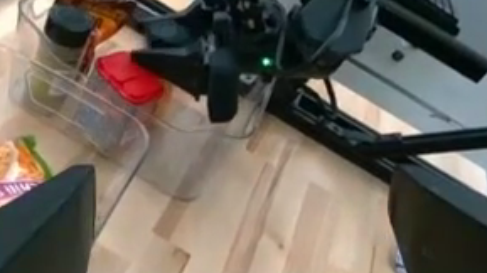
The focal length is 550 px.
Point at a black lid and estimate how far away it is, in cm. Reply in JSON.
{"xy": [69, 21], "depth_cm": 51.6}
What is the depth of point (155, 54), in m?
0.527
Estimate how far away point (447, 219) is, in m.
0.086
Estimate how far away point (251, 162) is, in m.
0.646
